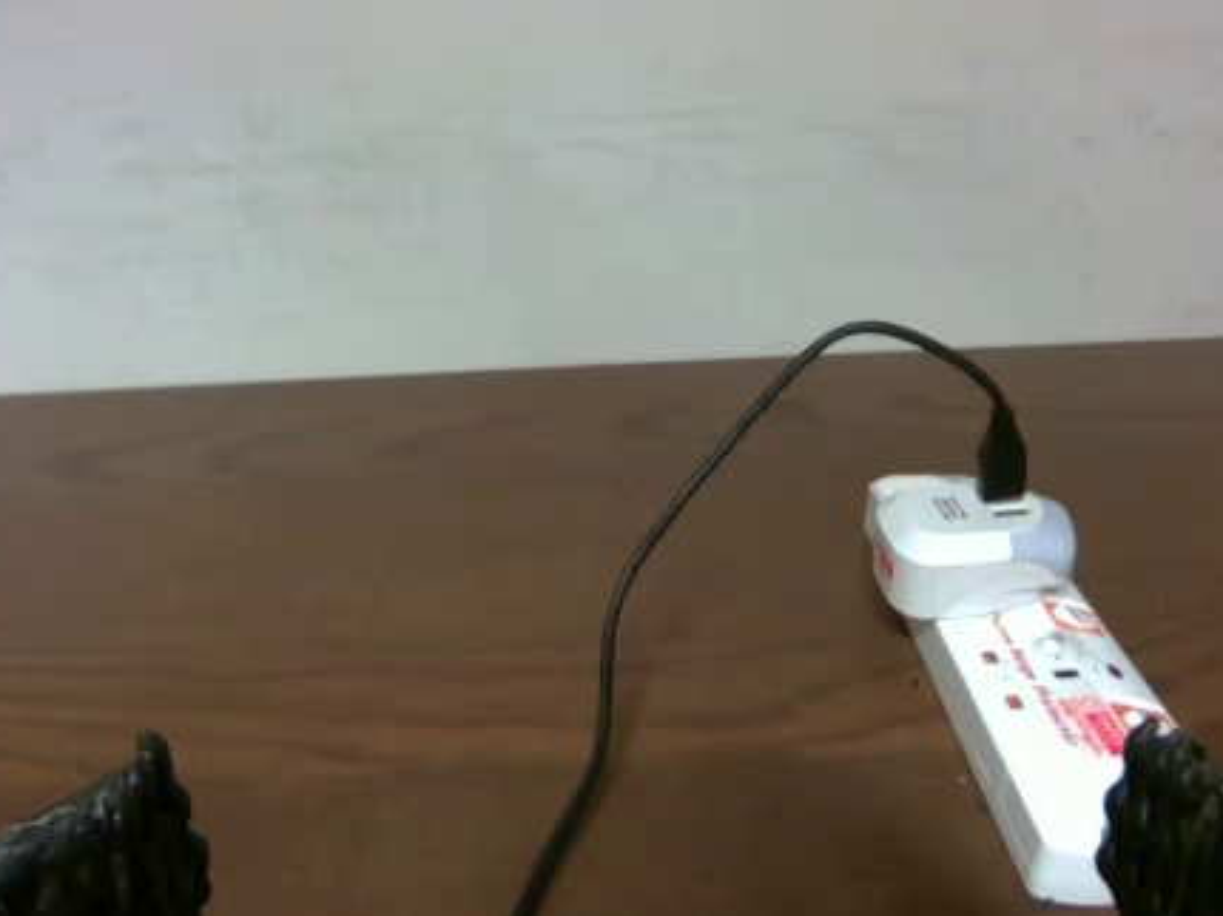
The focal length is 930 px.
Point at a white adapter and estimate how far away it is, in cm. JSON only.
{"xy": [1048, 695], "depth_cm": 29.7}
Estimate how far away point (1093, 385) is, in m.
0.557
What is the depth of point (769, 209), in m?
0.565
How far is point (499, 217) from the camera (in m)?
0.563
